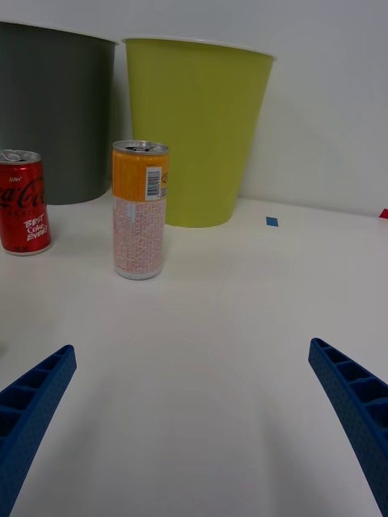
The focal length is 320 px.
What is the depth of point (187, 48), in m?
0.341
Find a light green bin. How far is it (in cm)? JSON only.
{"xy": [198, 130], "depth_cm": 39.5}
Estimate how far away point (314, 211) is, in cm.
59.6
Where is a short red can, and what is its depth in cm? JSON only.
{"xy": [23, 203], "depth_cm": 32.4}
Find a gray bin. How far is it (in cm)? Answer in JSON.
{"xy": [52, 114], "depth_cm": 42.0}
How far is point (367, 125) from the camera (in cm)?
54.1
